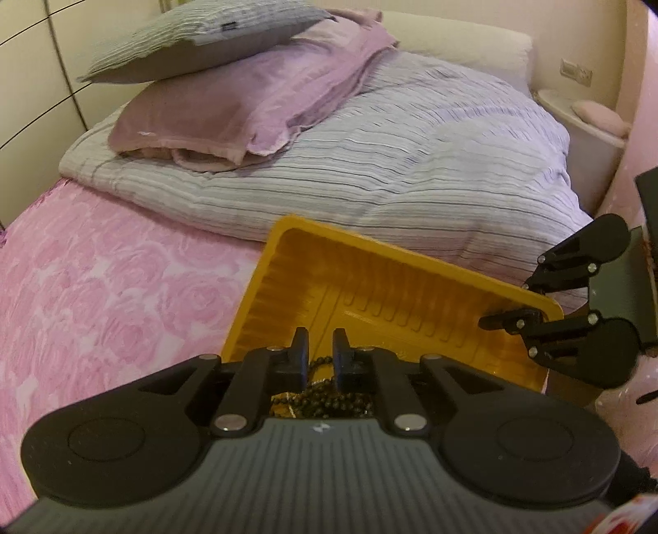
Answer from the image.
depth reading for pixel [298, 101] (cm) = 46.5
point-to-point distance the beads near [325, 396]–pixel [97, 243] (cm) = 56.4
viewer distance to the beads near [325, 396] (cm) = 26.4
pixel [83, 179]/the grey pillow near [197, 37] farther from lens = pixel [83, 179]
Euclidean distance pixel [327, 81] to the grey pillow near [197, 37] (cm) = 32.3
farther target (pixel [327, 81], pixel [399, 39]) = pixel [399, 39]
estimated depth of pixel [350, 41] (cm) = 61.7
